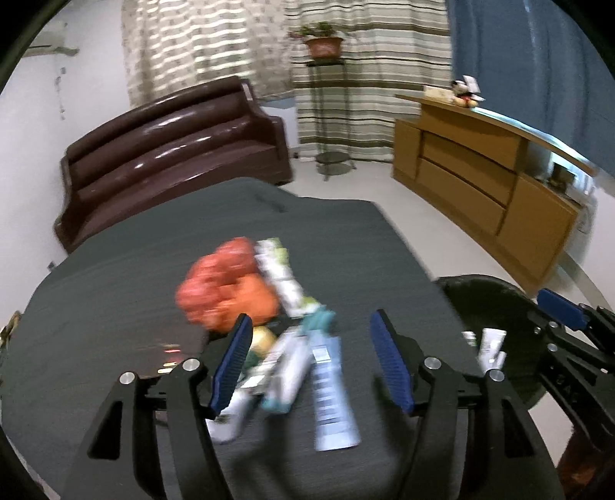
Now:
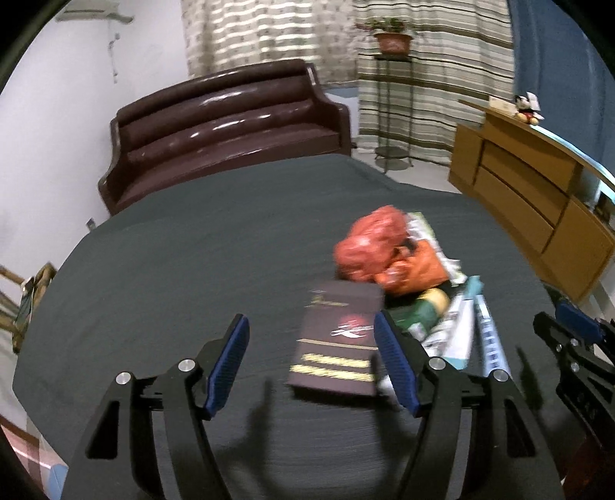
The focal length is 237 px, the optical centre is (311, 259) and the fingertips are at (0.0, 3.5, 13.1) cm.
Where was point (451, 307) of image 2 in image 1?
[276, 346]
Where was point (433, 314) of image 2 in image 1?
[252, 355]
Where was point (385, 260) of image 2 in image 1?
[212, 301]
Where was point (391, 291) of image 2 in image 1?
[217, 331]
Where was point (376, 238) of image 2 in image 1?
[205, 278]
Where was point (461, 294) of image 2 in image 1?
[294, 331]
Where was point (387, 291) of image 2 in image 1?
[211, 332]
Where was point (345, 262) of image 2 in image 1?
[182, 305]
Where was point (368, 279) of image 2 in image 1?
[195, 321]
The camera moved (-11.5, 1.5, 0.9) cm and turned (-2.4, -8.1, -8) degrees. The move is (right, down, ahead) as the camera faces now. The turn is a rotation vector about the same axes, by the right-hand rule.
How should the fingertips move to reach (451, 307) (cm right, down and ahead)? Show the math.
Same point in image 1: (276, 346)
Lens distortion: too large to triangulate
Depth ≈ 15.2 cm
Right of the camera ≈ 10.5 cm
Down from the camera ≈ 3.7 cm
From the fingertips = (right, down, depth) − fingertips = (10.5, 3.7, 15.2) − (0.0, 3.5, 13.1) = (10.5, 0.2, 2.1) cm
Between the fingers? no
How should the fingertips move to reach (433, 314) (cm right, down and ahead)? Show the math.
Same point in image 1: (252, 355)
Lens distortion: too large to triangulate
Depth ≈ 14.9 cm
Right of the camera ≈ 8.7 cm
Down from the camera ≈ 4.0 cm
From the fingertips = (right, down, depth) − fingertips = (8.7, 4.0, 14.9) − (0.0, 3.5, 13.1) = (8.7, 0.5, 1.8) cm
Between the fingers? no
